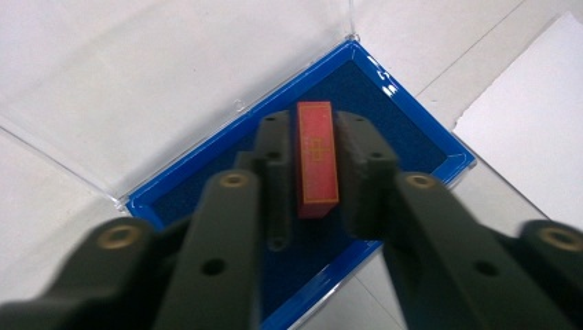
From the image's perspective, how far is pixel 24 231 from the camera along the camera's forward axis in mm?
137

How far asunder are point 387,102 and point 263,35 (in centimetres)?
8.0

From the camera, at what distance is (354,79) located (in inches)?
5.68

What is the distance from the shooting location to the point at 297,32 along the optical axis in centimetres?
16.8

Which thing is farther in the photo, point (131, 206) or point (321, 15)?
point (321, 15)

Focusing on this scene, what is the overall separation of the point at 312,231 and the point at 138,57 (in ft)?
0.438

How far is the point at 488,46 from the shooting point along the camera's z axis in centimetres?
16.6

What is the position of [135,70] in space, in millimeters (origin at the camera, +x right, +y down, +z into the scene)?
(-84, -51, 161)

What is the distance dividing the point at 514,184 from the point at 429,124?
5.4 centimetres

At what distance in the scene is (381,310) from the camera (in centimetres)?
12.9

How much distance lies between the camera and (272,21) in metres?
0.170

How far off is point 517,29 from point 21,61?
279 millimetres

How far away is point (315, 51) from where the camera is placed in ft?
0.542

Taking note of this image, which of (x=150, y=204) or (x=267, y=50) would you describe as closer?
(x=150, y=204)

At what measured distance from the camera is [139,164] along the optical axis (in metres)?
0.147

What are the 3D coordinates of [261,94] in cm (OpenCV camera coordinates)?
(-1.5, -3.7, 15.7)

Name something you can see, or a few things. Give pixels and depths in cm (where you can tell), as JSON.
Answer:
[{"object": "blue tray", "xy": [413, 129], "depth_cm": 13.7}, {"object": "red block", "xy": [316, 158]}]
